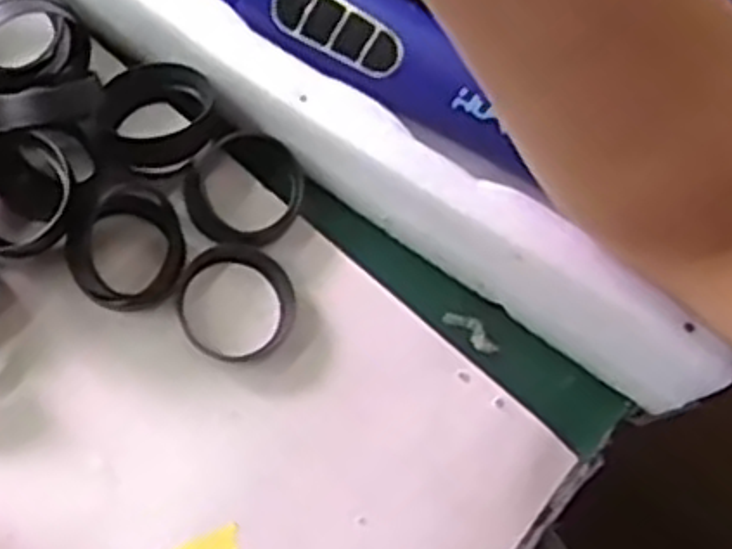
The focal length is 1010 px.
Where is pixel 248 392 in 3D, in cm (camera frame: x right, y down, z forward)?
(-4.5, 4.4, 36.9)

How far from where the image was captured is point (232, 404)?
36.6cm

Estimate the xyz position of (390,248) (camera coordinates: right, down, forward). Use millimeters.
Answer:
(7, -10, 407)

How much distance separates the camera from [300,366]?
38.0cm

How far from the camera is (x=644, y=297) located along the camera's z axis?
381 millimetres

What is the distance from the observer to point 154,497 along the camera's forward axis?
345mm

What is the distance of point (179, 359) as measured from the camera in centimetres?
36.4

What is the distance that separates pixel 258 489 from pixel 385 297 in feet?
0.29

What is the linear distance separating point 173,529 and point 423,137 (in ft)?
0.55

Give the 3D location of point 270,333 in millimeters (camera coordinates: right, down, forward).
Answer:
(-37, 22, 378)

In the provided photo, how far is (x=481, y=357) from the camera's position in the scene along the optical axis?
401 mm

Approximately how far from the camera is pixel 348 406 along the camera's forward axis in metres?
0.38

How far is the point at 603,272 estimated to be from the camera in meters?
0.38

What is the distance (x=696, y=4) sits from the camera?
0.28m

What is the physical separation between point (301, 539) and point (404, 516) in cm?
3.8
